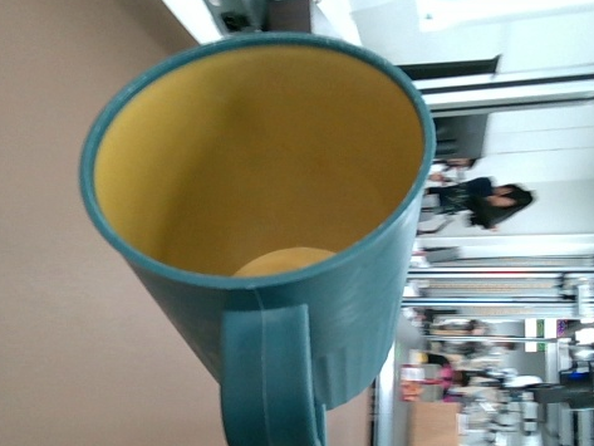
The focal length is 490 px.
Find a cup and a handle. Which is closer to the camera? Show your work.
Cup: at (255, 170), depth ≈ 15.8 cm
Handle: at (271, 412), depth ≈ 8.6 cm
Depths: 8.6 < 15.8
Answer: handle
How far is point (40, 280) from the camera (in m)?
0.399
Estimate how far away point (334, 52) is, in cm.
12.7
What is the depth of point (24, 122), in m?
0.385
